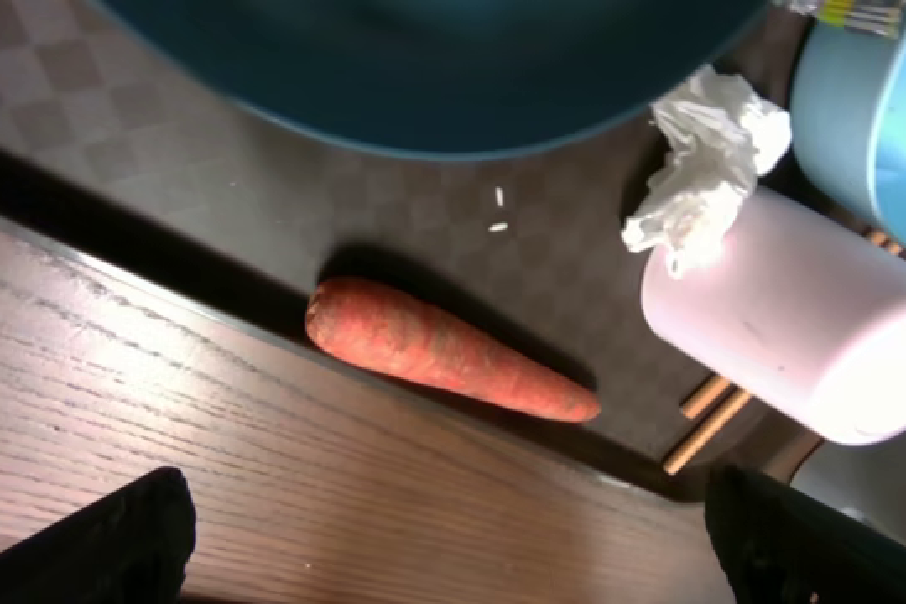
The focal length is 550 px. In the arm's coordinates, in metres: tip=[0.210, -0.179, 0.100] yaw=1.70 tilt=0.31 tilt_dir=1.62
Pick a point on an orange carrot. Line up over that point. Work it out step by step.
Orange carrot: pixel (376, 328)
Where the gripper would land: (354, 279)
Gap right in the image ~ 0.004 m
Gap up in the image ~ -0.013 m
Image right, in the arm's axes = (cos(yaw), sin(yaw)) = (cos(1.70), sin(1.70)) = (-0.129, 0.992)
Image up, in the arm's axes = (-sin(yaw), cos(yaw)) = (-0.992, -0.129)
Move = gap right * image right + gap up * image up = 0.004 * (-0.129, 0.992) + (-0.013) * (-0.992, -0.129) = (0.012, 0.006) m
New position = tip + move = (0.210, -0.179) + (0.012, 0.006) = (0.222, -0.173) m
Length of the move = sqrt(0.012**2 + 0.006**2) = 0.013 m
Lined up to begin with (within 0.02 m)? 0.013 < 0.02, so yes
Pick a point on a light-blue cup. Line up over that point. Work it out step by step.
Light-blue cup: pixel (886, 91)
Where the gripper would land: (354, 279)
Gap right in the image ~ 0.153 m
Gap up in the image ~ 0.057 m
Image right, in the arm's axes = (cos(yaw), sin(yaw)) = (cos(1.70), sin(1.70)) = (-0.129, 0.992)
Image up, in the arm's axes = (-sin(yaw), cos(yaw)) = (-0.992, -0.129)
Move = gap right * image right + gap up * image up = 0.153 * (-0.129, 0.992) + 0.057 * (-0.992, -0.129) = (-0.076, 0.144) m
New position = tip + move = (0.210, -0.179) + (-0.076, 0.144) = (0.134, -0.035) m
Length of the move = sqrt((-0.076)**2 + 0.144**2) = 0.163 m
Lined up to begin with (within 0.02 m)? 0.163 >= 0.02, so no
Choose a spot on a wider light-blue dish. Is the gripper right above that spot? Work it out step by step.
Wider light-blue dish: pixel (410, 78)
Where the gripper would land: (354, 279)
Gap right in the image ~ 0.018 m
Gap up in the image ~ 0.060 m
Image right, in the arm's axes = (cos(yaw), sin(yaw)) = (cos(1.70), sin(1.70)) = (-0.129, 0.992)
Image up, in the arm's axes = (-sin(yaw), cos(yaw)) = (-0.992, -0.129)
Move = gap right * image right + gap up * image up = 0.018 * (-0.129, 0.992) + 0.060 * (-0.992, -0.129) = (-0.062, 0.010) m
New position = tip + move = (0.210, -0.179) + (-0.062, 0.010) = (0.148, -0.169) m
Length of the move = sqrt((-0.062)**2 + 0.010**2) = 0.063 m
Lined up (within 0.02 m)? 0.063 >= 0.02, so no
